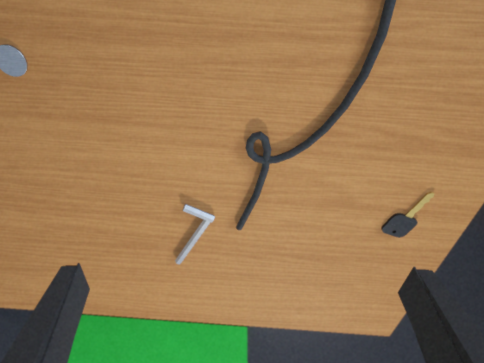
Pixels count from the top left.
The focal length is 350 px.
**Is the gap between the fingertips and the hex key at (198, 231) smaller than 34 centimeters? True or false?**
True.

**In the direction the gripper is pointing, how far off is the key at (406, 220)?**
About 16.7 centimeters.

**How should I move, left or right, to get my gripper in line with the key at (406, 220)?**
Right.

